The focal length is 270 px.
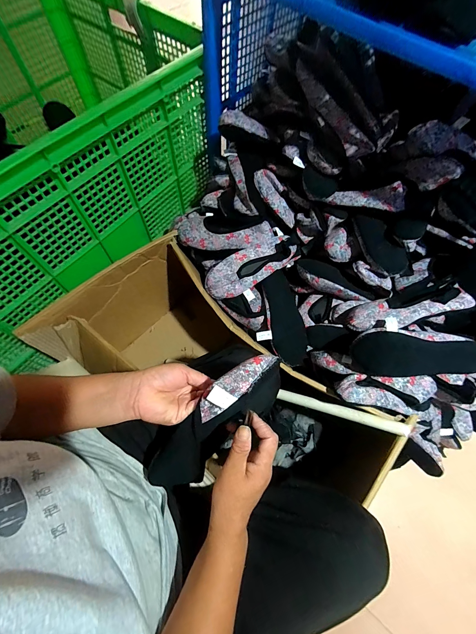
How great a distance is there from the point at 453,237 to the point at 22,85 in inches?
53.01

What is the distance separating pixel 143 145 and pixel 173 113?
0.114 m

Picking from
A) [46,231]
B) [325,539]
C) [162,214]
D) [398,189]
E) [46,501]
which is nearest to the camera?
[46,501]

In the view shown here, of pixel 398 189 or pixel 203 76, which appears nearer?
pixel 398 189

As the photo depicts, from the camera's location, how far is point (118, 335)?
0.835 m

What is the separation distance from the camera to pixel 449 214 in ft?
2.130

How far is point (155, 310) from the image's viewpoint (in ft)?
2.905

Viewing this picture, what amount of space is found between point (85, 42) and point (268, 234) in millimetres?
867

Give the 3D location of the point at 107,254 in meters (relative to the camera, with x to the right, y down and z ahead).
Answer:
(-0.349, -0.161, 0.754)

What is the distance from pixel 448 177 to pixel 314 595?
852mm

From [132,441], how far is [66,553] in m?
0.189

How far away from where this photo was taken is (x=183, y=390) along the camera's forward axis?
0.384 meters

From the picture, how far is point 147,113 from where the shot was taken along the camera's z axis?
0.641 metres

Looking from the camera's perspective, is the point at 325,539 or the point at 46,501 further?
the point at 325,539

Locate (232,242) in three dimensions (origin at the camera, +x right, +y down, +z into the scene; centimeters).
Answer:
(-1.2, -18.7, 72.7)

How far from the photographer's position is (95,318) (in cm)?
74.3

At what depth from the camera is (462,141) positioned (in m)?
0.658

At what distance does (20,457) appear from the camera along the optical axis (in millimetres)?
245

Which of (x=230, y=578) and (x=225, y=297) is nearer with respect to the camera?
(x=230, y=578)

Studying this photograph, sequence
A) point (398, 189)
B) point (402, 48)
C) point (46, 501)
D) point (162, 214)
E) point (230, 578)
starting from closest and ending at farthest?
1. point (46, 501)
2. point (230, 578)
3. point (402, 48)
4. point (398, 189)
5. point (162, 214)

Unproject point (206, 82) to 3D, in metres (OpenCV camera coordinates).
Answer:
(-0.079, -0.582, 0.738)

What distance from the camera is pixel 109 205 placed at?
2.263ft

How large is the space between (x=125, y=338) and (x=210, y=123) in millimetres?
662
